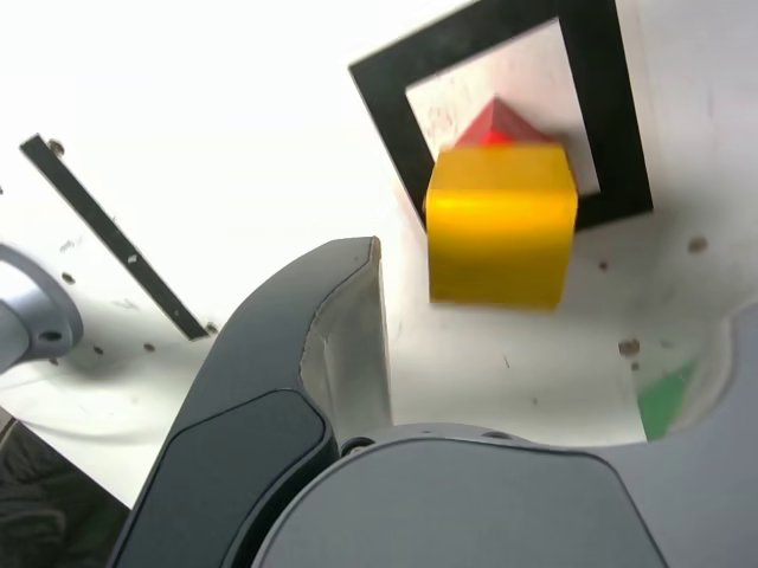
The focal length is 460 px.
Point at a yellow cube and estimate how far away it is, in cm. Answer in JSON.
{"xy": [501, 237], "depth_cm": 12.8}
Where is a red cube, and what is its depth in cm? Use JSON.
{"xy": [495, 126], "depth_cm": 16.0}
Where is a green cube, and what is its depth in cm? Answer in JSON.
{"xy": [663, 397], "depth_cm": 25.2}
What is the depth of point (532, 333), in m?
0.251
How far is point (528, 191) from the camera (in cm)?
12.4
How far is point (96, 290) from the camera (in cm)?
30.9
